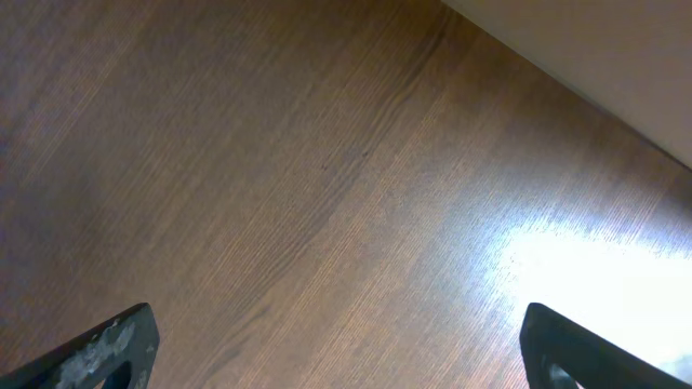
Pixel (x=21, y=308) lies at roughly 35 centimetres from the camera.
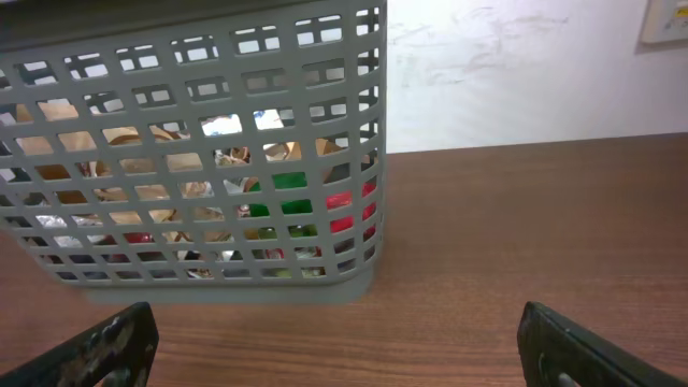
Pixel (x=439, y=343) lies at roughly 28 centimetres from the camera.
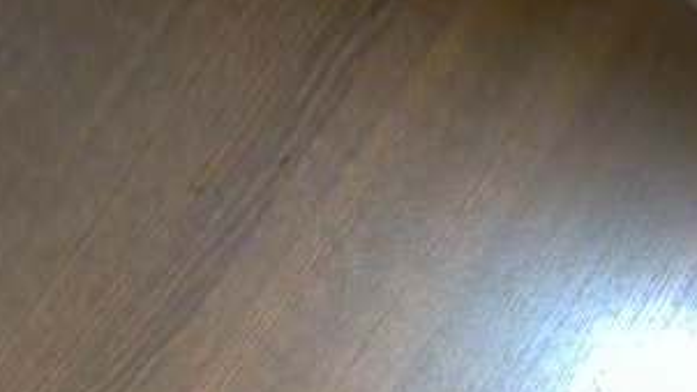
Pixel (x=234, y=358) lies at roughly 35 centimetres from the camera.
